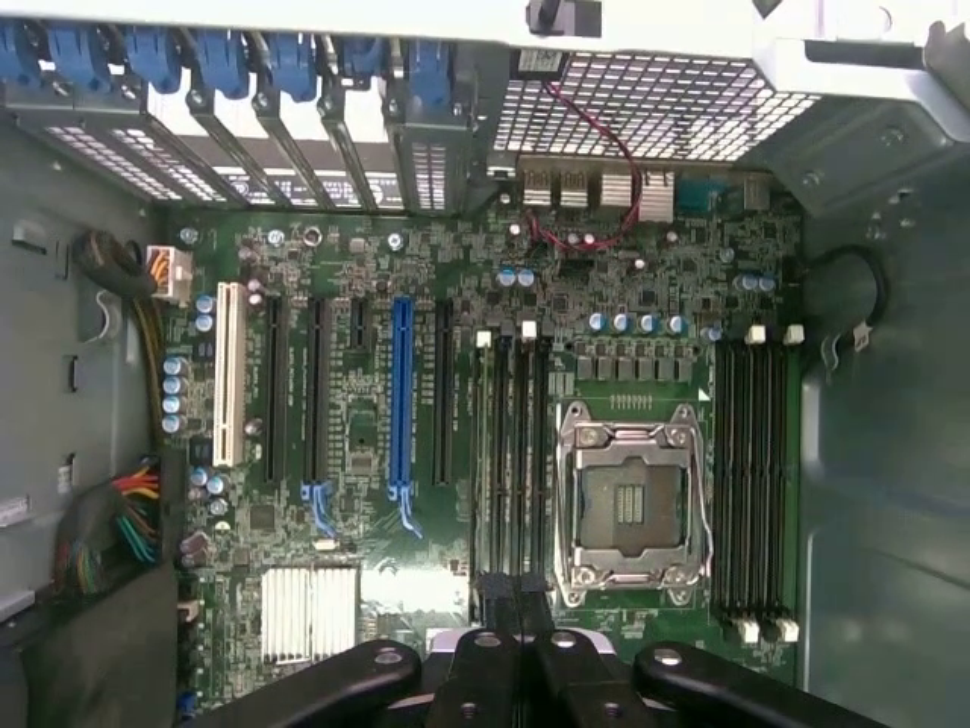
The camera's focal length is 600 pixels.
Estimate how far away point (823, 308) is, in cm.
30.0
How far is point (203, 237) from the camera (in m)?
0.296
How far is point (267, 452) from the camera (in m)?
0.288
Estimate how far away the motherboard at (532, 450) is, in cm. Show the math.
True size ≈ 31.1 cm
Endpoints: (188, 460), (797, 443)
Size in the image = sqrt((797 - 188)^2 + (460 - 443)^2) = 609 px
Depth = focal length * true size / size in the image = 600 * 31.1 / 609 = 30.6 cm
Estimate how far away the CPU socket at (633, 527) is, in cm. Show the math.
True size ≈ 8.4 cm
Endpoints: (633, 423), (633, 587)
Size in the image = 587 - 423 = 164 px
Depth = focal length * true size / size in the image = 600 * 8.4 / 164 = 30.7 cm
